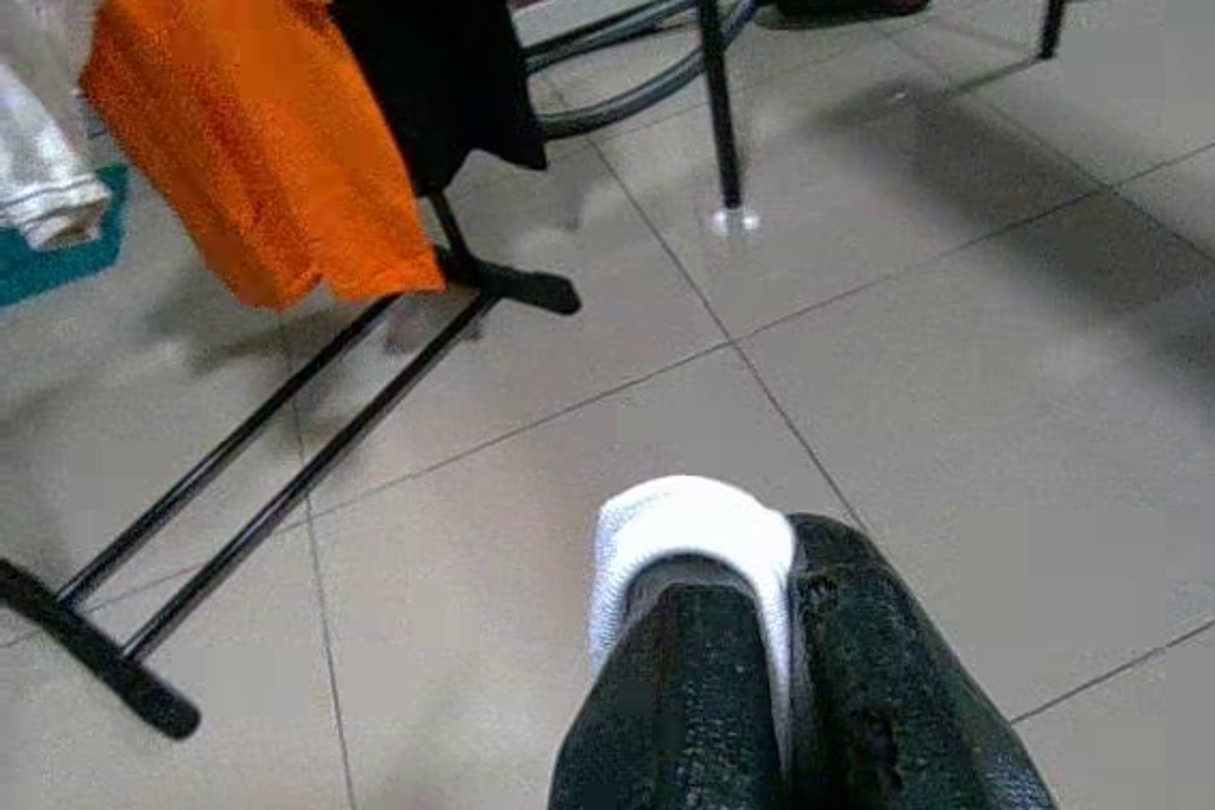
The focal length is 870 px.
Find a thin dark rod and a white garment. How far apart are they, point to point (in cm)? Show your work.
Thin dark rod: at (260, 528), depth ≈ 97.7 cm
White garment: at (54, 198), depth ≈ 58.7 cm
Gap across the image ≈ 25.7 cm
Depth gap = 97.7 - 58.7 = 39.0 cm
Total distance = √(gap across the image² + depth gap²) = √(25.7² + 39.0²) = 46.7 cm
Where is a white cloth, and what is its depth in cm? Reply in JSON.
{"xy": [673, 517], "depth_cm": 8.1}
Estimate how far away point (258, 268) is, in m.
0.963
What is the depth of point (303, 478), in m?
1.008
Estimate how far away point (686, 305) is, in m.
1.119
